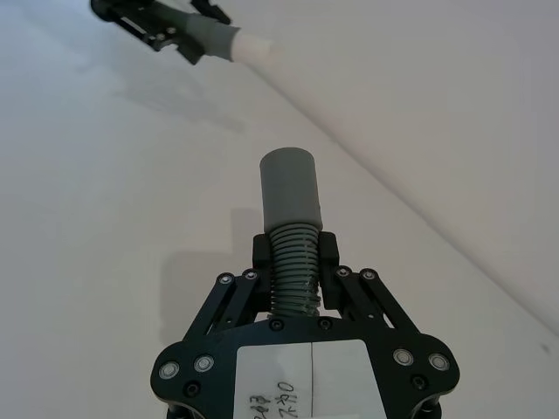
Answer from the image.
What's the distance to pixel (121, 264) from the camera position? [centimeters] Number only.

27.9

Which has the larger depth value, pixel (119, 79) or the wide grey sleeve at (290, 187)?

pixel (119, 79)

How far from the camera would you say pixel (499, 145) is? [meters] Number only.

0.374

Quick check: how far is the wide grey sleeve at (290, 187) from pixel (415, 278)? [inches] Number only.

10.0

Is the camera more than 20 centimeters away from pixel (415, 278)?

yep

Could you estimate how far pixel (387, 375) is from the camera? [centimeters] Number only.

10.5

